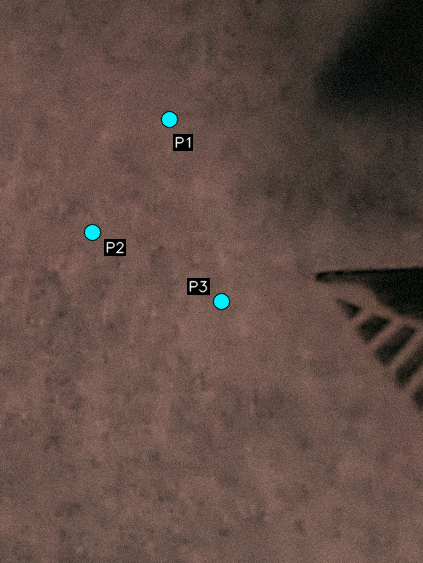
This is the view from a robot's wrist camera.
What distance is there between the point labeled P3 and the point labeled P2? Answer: That's roughly 22 mm.
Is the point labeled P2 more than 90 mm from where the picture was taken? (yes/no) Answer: yes
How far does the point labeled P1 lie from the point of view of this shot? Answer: Looks like 137 mm.
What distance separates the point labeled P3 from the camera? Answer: Its depth is about 139 mm.
